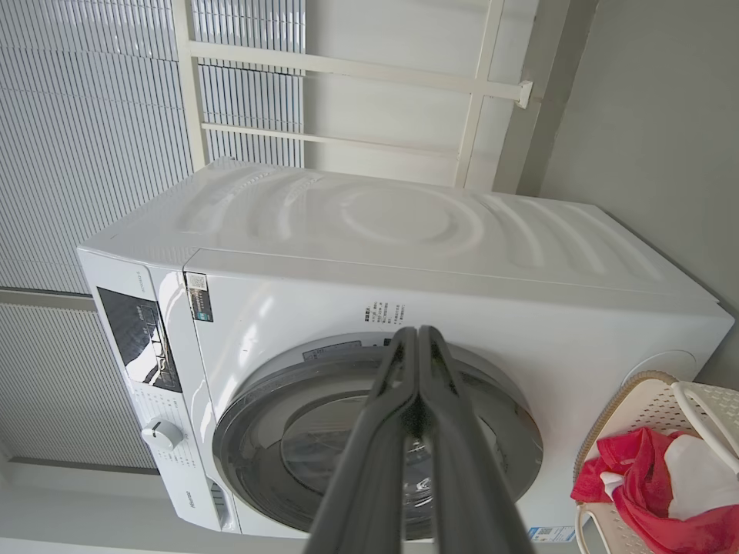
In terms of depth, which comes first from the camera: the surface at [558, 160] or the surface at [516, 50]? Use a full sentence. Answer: Comparing the surface at [558, 160] and the surface at [516, 50], the smaller distance from the camera belongs to the surface at [558, 160].
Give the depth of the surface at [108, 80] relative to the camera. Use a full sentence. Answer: The estimated depth of the surface at [108, 80] from the camera is 134.3cm.
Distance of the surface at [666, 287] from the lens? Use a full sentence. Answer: Along the camera's viewing axis, the surface at [666, 287] is 49.7cm out.
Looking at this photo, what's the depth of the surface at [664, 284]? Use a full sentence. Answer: The camera is separated from the surface at [664, 284] by 50.1cm.
